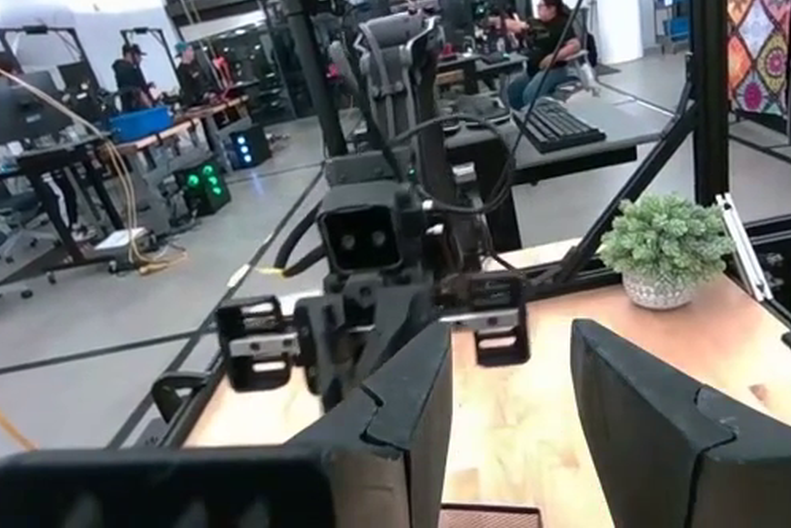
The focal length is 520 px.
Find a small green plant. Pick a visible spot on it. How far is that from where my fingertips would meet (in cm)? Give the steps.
Where the fingertips would meet: pixel (510, 337), depth ≈ 11.0 cm
Small green plant: pixel (669, 244), depth ≈ 60.7 cm
Forward = object depth - fingertip depth = 60.7 - 11.0 = 49.7 cm
Right of the fingertips ≈ 23.4 cm
Down from the fingertips ≈ -2.3 cm
Distance = √(forward² + right² + down²) = √(49.7² + 23.4² + (-2.3)²) = 55.0 cm
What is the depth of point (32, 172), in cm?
357.4
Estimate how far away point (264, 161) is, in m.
5.71
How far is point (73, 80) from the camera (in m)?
3.98
